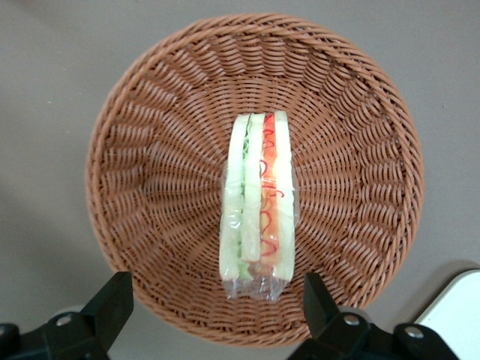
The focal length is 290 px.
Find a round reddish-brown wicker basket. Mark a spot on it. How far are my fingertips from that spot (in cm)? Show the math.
Where the fingertips would meet: pixel (220, 277), depth ≈ 16.3 cm
Round reddish-brown wicker basket: pixel (159, 146), depth ≈ 29.3 cm
Forward = object depth − fingertip depth = 29.3 − 16.3 = 13.0 cm
Right of the fingertips ≈ -7.1 cm
Down from the fingertips ≈ -9.0 cm
Distance = √(forward² + right² + down²) = √(13.0² + (-7.1)² + (-9.0)²) = 17.3 cm
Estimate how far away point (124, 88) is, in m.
0.244
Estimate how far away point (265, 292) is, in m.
0.189
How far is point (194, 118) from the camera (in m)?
0.284
